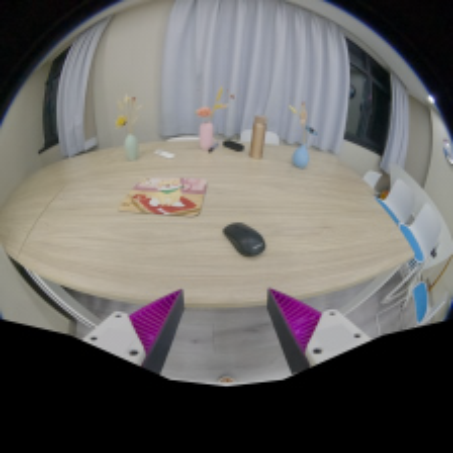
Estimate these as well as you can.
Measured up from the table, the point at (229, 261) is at 0.00 metres.
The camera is 0.30 metres above the table.
